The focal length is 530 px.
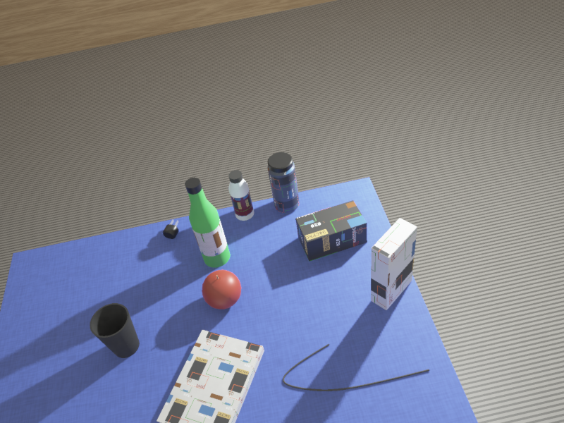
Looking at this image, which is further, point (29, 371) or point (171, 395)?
point (29, 371)

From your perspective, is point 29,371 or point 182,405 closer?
point 182,405

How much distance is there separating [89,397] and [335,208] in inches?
24.35

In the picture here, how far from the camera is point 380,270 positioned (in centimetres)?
97.6

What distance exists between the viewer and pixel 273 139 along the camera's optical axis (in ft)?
9.648

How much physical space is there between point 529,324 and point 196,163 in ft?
5.844

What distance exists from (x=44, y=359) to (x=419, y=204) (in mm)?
1830

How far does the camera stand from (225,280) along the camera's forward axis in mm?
1060

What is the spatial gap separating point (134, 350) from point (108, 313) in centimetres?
9.0

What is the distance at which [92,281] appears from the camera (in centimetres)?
119.2

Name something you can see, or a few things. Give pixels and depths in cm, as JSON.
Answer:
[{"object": "box", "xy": [393, 263], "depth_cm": 96.0}, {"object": "cup", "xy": [111, 324], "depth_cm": 104.8}]

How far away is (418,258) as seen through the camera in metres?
2.275

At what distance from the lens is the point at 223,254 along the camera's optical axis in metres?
1.162

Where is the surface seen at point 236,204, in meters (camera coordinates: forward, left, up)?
(1.227, 0.105, 0.017)

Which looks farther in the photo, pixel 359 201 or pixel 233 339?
pixel 359 201

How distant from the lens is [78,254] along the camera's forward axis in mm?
1252

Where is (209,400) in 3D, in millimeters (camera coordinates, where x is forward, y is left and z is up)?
(949, 130, -335)

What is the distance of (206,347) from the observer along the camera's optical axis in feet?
3.355
